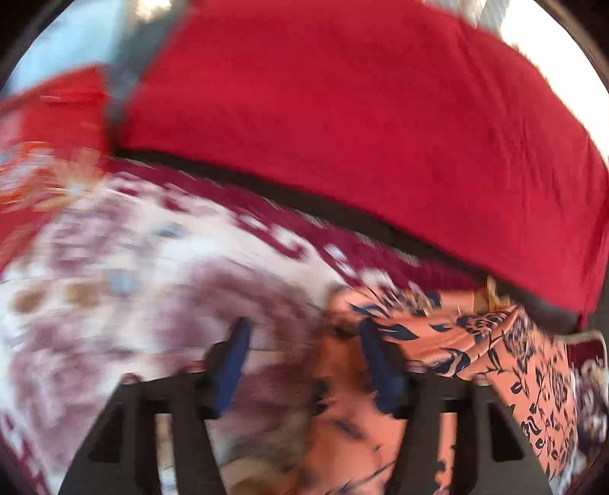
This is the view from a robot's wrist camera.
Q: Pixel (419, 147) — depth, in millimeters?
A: Approximately 273 millimeters.
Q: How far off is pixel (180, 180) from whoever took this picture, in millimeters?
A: Approximately 248 millimeters.
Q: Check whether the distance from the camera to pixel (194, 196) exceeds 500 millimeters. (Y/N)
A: N
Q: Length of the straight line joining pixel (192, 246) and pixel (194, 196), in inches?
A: 3.0 inches or so.
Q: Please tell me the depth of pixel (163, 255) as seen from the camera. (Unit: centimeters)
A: Roughly 17.5 centimeters from the viewpoint.
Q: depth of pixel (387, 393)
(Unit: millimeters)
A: 75 millimeters, roughly.
